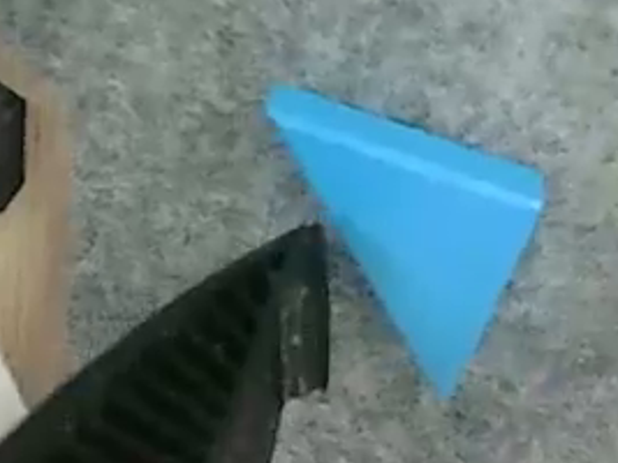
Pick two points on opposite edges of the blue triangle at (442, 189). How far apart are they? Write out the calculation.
Actual span ≈ 2.2 cm
Opposite edges: (350, 248), (495, 157)
Apparent span = √((495 − 350)² + (248 − 157)²) = 171 px
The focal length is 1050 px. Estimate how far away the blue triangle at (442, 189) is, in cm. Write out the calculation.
Distance = focal length × actual span / apparent span = 1050 × 2.2 / 171 = 13.5 cm
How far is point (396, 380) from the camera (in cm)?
14.3
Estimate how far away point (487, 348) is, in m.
0.14
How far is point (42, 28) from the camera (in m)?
0.12
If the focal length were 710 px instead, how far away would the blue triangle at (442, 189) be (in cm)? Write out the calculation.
Distance = focal length × actual span / apparent span = 710 × 2.2 / 171 = 9.1 cm
